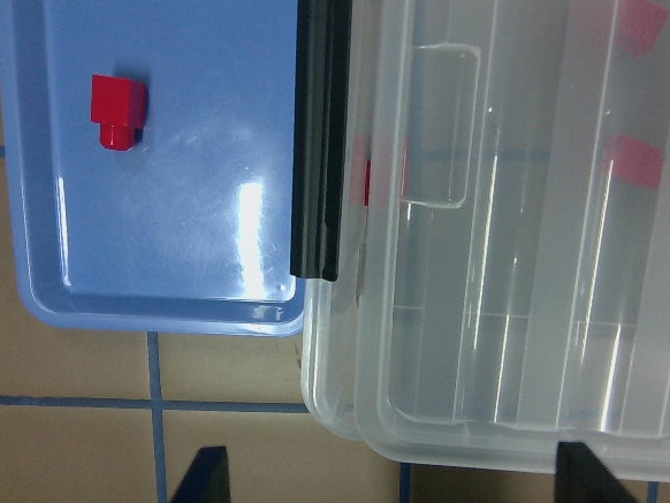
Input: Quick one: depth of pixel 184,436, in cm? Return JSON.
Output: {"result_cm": 51.7}
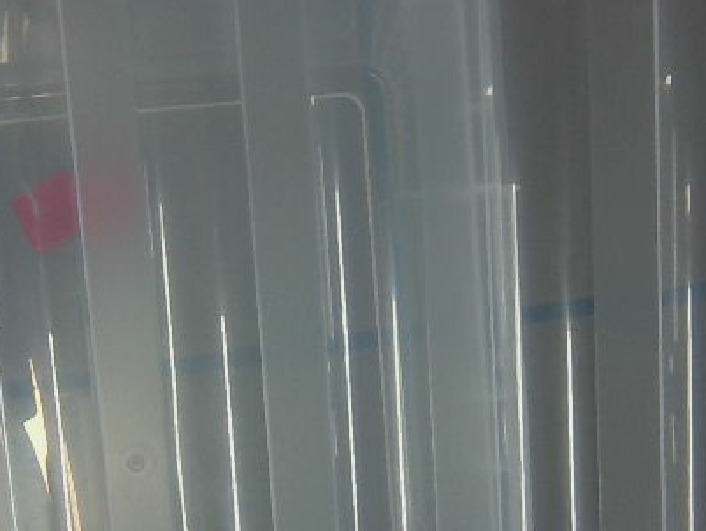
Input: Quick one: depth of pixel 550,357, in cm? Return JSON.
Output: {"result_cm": 47.7}
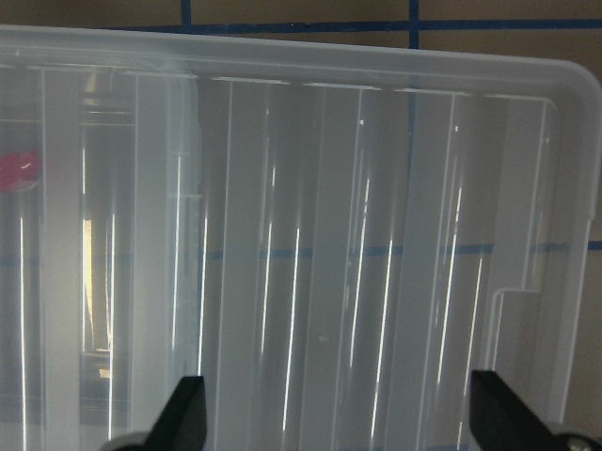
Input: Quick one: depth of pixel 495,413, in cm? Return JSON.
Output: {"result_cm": 12.6}
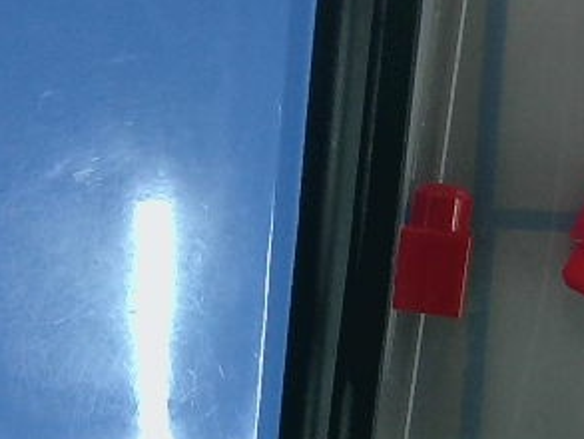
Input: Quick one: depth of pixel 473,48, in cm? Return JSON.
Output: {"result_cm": 43.2}
